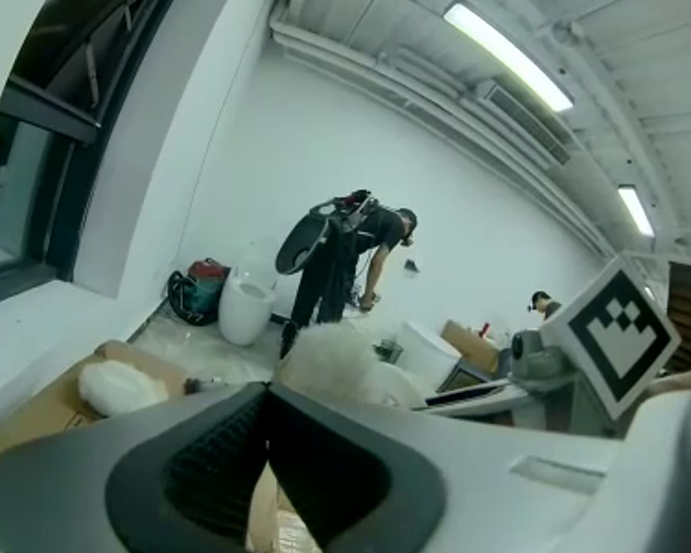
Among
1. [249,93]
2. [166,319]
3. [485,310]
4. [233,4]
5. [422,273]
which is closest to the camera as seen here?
[233,4]

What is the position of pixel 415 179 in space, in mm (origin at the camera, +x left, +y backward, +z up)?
(-778, -2942, 1020)

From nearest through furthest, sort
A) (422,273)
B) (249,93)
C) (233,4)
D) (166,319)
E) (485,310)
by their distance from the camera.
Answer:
(233,4)
(166,319)
(249,93)
(422,273)
(485,310)

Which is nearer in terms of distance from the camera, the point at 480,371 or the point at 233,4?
the point at 233,4

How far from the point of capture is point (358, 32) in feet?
7.009

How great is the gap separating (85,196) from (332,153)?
7.229 ft

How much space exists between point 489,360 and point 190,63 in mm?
3461

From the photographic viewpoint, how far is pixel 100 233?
2.727 ft

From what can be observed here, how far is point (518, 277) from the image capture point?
12.604ft

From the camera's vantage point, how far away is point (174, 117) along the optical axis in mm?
841

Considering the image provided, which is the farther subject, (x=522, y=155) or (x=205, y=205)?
(x=522, y=155)

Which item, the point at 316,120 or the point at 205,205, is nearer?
the point at 205,205

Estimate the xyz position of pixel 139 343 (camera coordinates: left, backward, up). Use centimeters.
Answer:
(123.6, -138.5, -44.7)

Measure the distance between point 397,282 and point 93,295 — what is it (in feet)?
9.181

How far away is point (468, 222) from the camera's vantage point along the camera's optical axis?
3314 mm

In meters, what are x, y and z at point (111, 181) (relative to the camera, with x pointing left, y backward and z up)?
(0.902, -0.802, 0.374)

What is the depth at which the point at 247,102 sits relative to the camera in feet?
7.099

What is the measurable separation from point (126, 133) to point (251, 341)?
1746 millimetres

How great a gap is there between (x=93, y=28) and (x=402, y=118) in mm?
2784

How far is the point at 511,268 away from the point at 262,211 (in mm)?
3344

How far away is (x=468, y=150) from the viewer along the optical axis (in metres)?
3.055

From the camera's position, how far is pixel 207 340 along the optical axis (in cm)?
187.5

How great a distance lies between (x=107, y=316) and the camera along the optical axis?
34.09 inches
